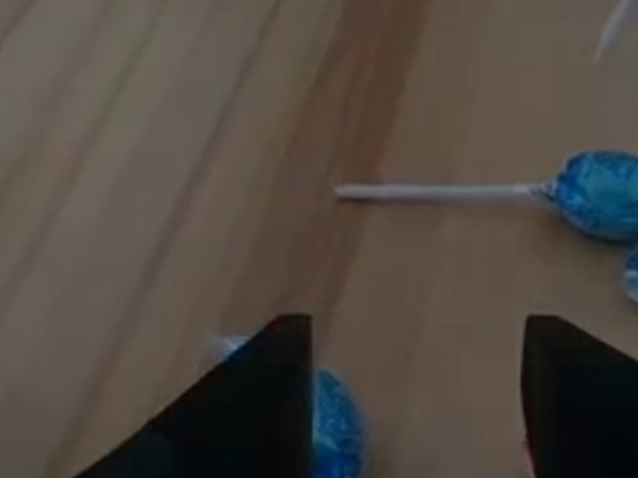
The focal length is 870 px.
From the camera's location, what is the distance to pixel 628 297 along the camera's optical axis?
0.601 ft

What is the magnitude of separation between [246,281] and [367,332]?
3.4 centimetres

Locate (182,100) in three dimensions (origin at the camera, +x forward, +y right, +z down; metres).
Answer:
(0.257, -0.040, -0.041)

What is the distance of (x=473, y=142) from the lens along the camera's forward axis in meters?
0.221

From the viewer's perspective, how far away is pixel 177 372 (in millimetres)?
197

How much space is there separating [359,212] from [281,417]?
0.451 ft

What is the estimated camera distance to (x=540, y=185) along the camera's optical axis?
200mm

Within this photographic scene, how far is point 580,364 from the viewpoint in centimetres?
8.9

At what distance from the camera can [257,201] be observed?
225 millimetres

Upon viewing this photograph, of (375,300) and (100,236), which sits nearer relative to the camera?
(375,300)

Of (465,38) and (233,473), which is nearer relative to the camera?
(233,473)

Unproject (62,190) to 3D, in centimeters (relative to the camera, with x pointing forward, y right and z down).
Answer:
(24.3, -7.1, -1.3)

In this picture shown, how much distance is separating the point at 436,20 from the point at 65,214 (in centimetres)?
12.0

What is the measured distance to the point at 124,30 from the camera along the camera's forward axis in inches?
11.29

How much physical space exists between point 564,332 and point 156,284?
0.437 feet

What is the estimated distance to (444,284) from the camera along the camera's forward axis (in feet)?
0.642

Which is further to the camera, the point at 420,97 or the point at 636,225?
the point at 420,97

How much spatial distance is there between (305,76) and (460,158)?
0.058m

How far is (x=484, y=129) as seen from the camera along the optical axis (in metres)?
0.223

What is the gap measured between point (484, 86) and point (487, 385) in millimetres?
91

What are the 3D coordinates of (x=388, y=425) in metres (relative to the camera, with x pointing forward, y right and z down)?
(0.178, 0.014, 0.038)

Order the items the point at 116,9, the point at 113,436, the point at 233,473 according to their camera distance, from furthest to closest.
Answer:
the point at 116,9, the point at 113,436, the point at 233,473

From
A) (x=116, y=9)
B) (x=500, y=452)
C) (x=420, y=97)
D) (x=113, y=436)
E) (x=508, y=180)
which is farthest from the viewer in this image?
(x=116, y=9)
